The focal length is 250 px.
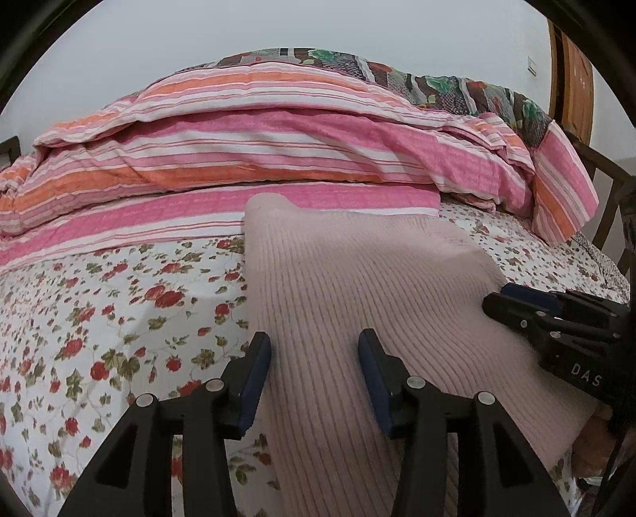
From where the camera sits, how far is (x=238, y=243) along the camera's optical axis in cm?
25.7

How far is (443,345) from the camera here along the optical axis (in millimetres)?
115

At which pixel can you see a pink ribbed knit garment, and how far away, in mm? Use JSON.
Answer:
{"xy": [358, 286], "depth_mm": 148}

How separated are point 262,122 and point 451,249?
0.28 metres

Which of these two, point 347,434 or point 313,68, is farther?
point 313,68

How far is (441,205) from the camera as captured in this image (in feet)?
1.33

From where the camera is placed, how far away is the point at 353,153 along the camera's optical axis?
315 millimetres

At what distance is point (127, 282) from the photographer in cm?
18.8

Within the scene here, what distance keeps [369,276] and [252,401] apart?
0.11 metres

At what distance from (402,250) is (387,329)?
8.1cm

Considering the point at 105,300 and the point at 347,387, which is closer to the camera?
the point at 347,387

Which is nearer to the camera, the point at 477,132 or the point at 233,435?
the point at 233,435

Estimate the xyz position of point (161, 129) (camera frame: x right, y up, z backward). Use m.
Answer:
(-0.213, 0.205, -0.244)

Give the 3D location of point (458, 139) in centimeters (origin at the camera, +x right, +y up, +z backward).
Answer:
(26.7, 25.3, -34.1)

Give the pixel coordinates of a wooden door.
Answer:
(572, 80)

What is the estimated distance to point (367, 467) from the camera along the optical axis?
73 mm

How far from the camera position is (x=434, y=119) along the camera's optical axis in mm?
321

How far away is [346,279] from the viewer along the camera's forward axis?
15.2cm

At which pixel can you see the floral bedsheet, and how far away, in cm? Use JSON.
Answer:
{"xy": [119, 318], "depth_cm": 15.2}

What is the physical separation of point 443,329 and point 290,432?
0.321 feet
